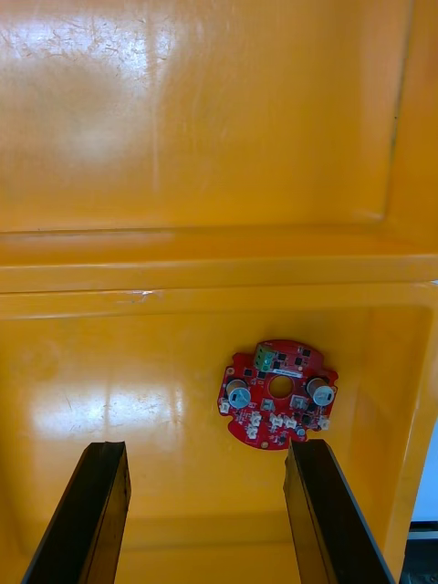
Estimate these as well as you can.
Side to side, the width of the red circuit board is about 9 cm.
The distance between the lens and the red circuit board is 28 cm.
